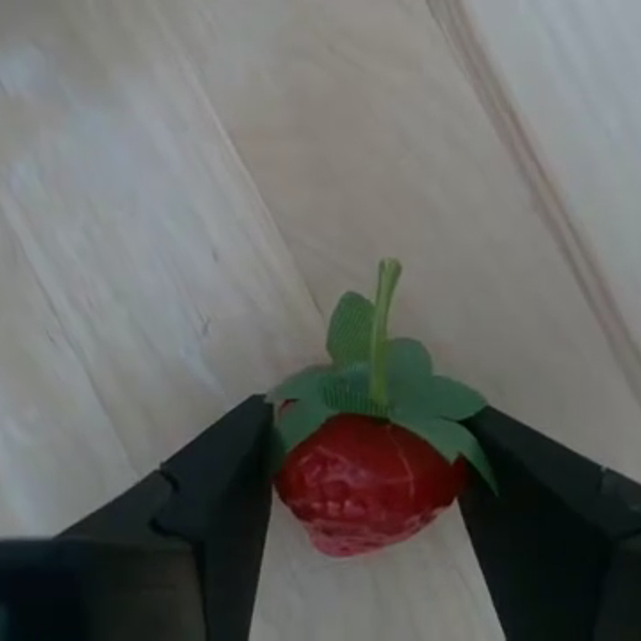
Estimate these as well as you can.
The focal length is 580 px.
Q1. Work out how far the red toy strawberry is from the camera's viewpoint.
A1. 7.8 centimetres

